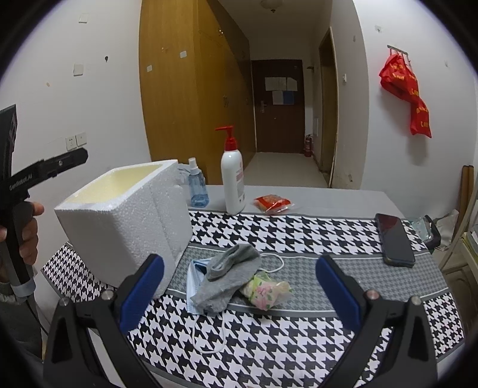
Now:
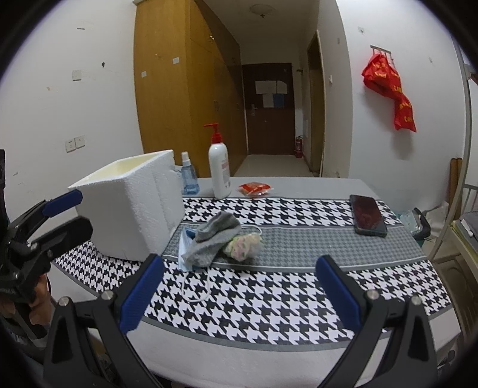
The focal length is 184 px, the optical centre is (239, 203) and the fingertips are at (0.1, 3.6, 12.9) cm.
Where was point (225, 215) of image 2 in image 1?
[242, 248]
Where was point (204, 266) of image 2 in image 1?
[218, 312]
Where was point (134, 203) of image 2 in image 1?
[128, 240]
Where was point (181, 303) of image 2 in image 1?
[192, 354]
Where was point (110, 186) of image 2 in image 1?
[98, 219]
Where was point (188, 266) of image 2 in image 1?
[199, 309]
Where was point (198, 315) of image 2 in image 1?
[213, 369]
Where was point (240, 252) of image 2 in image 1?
[264, 303]
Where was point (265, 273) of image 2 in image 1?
[289, 318]
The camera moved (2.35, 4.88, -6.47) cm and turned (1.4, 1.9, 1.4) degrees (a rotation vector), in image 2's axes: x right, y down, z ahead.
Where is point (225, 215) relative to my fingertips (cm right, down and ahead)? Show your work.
In image 1: (242, 248)
Lens distortion: small
Without the rotation = (242, 248) rotated by (-1.4, -1.9, -1.4) degrees = (237, 253)
Disparity in y = 253 - 215 = 38 px
Pixels from centre = 253 - 203 = 50 px
Depth = (focal length * move down - pixels from centre * move ahead) / disparity = (184 * 4.88 - 50 * (-6.47)) / 38 = (897.92 - (-323.5)) / 38 = 1221.42 / 38 = 32.1 cm
Right of the camera = (x - centre x) * depth / focal length = (225 - 239) * 32.1 / 184 = -2.4 cm
Down from the camera = (y - centre y) * depth / focal length = (215 - 203) * 32.1 / 184 = 2.1 cm
Offset = (right, down, depth) - fingertips = (-2.4, 2.1, 32.1) - (0.1, 3.6, 12.9) = (-2.5, -1.5, 19.2) cm
Would closing now pinch that exact spot? no
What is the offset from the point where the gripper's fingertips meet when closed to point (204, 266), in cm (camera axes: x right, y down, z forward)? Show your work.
In image 1: (218, 312)
Lens distortion: too large to triangulate
Depth by eye ≈ 26.7 cm
Right of the camera ≈ -5.5 cm
Down from the camera ≈ 9.8 cm
Offset = (right, down, depth) - fingertips = (-5.5, 9.8, 26.7) - (0.1, 3.6, 12.9) = (-5.6, 6.2, 13.8) cm
Would closing now pinch that exact spot? no
